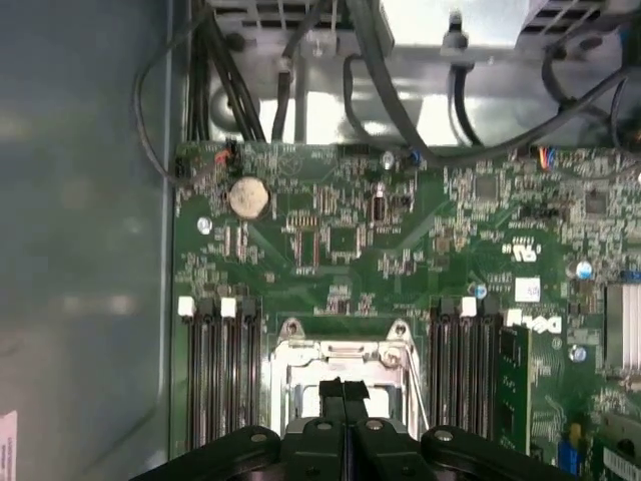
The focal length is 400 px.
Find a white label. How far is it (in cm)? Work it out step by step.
Pixel: (526, 286)
Edges: (515, 290), (540, 290)
Size in pixels = 540 − 515 = 25 px
True size ≈ 1.4 cm
Distance = focal length × true size / size in pixels = 400 × 1.4 / 25 = 22.4 cm
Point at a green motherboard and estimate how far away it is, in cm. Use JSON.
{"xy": [475, 291], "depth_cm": 20.1}
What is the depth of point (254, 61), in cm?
22.8
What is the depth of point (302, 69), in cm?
22.5
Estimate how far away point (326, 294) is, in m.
0.209
